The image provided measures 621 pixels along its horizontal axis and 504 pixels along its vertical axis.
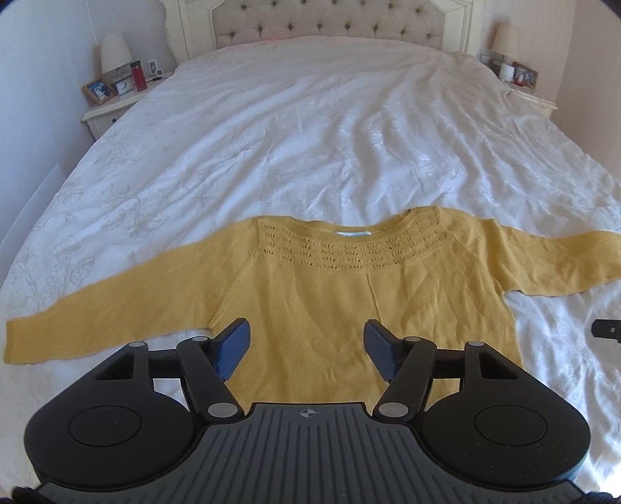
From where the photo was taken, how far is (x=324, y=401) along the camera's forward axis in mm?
291

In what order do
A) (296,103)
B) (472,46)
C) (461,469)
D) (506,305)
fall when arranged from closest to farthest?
(461,469)
(506,305)
(296,103)
(472,46)

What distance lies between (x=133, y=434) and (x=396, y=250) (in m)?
0.40

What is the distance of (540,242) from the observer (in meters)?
0.41

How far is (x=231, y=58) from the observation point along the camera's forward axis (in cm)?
102.7

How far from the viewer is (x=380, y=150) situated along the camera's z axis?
564 millimetres

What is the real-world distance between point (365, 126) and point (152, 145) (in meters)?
0.53

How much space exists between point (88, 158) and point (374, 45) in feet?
4.20

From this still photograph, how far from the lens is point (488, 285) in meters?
0.36

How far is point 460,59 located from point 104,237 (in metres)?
1.65

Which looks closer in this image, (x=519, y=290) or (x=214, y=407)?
(x=214, y=407)

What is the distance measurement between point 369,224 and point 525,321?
0.952 ft

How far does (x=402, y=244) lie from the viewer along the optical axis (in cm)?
41.4

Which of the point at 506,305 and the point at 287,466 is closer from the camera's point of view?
the point at 287,466

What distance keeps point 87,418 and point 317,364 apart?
0.957ft

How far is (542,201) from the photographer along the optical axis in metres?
0.47

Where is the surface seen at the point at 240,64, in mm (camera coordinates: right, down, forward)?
(-281, -801, 975)

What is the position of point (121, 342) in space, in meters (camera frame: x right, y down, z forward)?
(-0.253, 0.114, 0.321)

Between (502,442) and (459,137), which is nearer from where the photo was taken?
(502,442)

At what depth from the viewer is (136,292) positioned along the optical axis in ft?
1.21

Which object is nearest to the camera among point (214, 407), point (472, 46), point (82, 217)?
point (214, 407)

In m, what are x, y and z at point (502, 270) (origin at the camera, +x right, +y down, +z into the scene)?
(0.306, 0.018, 0.380)

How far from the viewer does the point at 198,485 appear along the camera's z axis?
3.7cm
